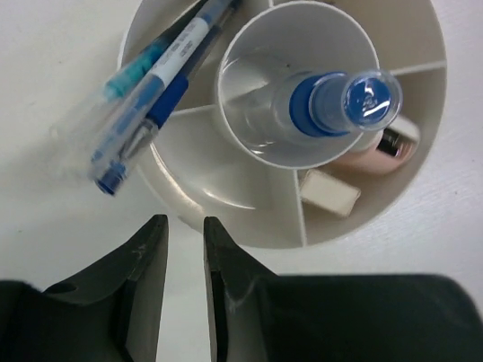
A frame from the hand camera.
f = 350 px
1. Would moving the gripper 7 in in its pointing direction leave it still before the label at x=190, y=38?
Nope
